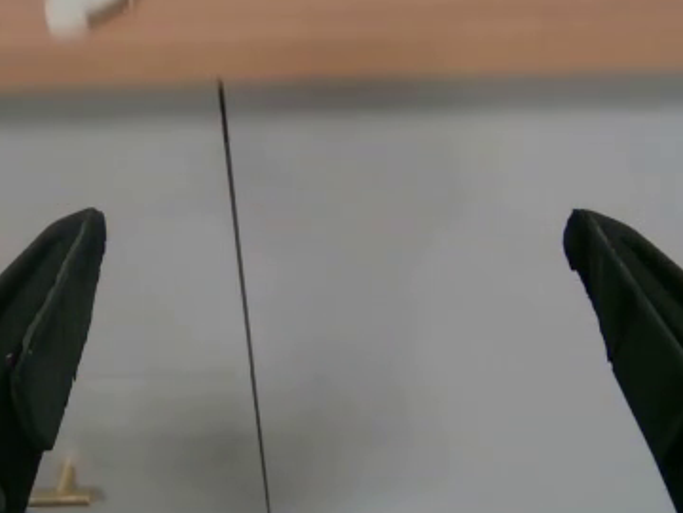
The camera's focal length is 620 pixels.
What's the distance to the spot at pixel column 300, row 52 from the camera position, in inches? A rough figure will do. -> About 11in.
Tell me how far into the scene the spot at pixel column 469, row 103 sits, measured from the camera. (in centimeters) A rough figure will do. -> About 31cm.
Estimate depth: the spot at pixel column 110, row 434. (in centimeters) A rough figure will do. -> About 48cm.
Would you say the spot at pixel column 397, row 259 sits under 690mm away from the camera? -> Yes.
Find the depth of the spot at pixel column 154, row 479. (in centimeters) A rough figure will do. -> About 54cm.
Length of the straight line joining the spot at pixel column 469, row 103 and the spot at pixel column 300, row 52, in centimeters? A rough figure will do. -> About 9cm.
